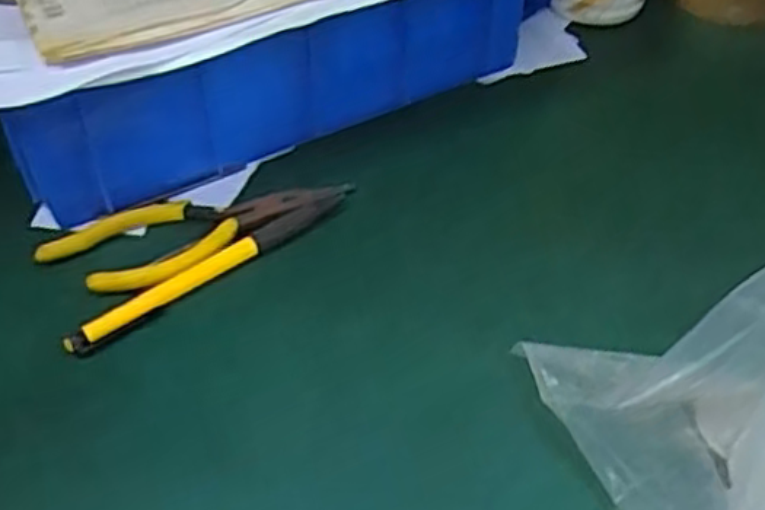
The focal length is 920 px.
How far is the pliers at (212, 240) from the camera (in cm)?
43.6
